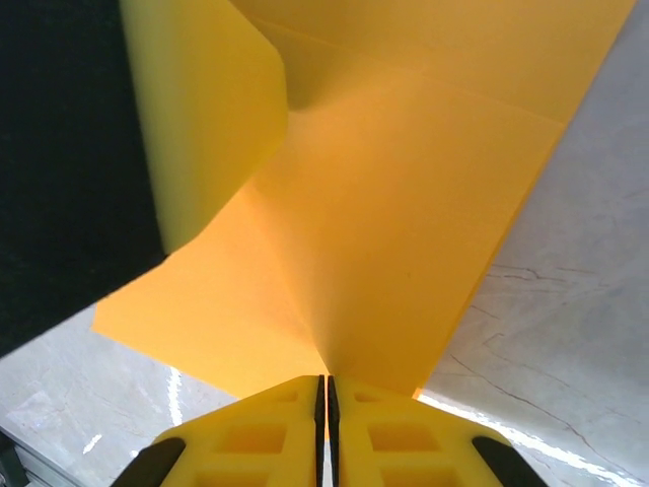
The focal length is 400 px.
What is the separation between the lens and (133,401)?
0.166 meters

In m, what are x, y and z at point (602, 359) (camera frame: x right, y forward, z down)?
(0.053, 0.074, 0.022)

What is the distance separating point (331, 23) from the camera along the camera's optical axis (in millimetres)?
71

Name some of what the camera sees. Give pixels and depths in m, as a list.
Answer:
- table (568,335): 0.075 m

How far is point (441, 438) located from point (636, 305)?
0.041 m

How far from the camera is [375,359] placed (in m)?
0.097

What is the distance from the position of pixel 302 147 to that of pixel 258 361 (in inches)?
2.57

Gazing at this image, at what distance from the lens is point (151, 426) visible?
16.8cm

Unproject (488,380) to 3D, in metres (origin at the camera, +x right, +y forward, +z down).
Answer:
(0.037, 0.087, 0.030)

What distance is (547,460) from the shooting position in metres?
0.089

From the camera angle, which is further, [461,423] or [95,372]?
[95,372]

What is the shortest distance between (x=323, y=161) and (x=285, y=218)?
17mm

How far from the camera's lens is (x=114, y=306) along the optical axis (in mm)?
140

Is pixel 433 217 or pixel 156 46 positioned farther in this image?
pixel 433 217

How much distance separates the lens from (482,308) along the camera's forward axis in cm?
8.1

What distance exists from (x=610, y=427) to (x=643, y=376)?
14 millimetres

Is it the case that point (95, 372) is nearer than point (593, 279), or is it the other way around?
point (593, 279)

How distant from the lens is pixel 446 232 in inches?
3.02
